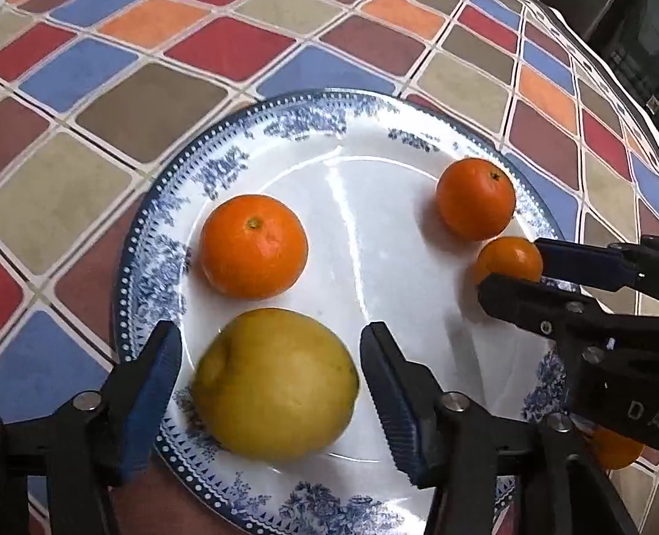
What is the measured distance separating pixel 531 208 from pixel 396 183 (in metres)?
0.08

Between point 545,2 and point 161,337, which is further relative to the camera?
point 545,2

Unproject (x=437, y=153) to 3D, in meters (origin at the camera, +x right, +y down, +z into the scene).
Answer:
(0.061, -0.061, 0.195)

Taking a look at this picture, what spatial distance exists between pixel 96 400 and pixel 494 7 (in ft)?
1.70

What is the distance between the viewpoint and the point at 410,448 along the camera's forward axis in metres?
0.07

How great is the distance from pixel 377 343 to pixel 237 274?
0.169 ft

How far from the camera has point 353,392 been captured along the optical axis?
0.11 metres

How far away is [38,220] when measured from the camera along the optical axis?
0.14 meters

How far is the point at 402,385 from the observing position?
0.09 m

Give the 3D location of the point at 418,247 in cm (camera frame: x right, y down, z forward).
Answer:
(4.2, -0.9, 17.4)

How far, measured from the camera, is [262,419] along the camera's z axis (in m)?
0.09

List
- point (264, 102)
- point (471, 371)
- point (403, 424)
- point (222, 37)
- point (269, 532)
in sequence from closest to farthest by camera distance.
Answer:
point (403, 424), point (269, 532), point (471, 371), point (264, 102), point (222, 37)

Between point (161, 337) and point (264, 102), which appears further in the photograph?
point (264, 102)

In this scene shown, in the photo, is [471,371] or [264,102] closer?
[471,371]

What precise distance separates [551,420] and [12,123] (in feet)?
0.94

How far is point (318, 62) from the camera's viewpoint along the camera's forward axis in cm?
22.2

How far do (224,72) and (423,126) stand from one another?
0.405 ft

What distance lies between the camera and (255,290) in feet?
0.42

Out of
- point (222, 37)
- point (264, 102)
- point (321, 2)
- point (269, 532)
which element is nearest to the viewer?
point (269, 532)

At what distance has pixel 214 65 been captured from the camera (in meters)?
0.20

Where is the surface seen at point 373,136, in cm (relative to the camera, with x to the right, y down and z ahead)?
(2.5, -6.8, 19.0)

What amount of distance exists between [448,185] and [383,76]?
0.11m

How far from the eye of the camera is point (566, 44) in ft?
1.21
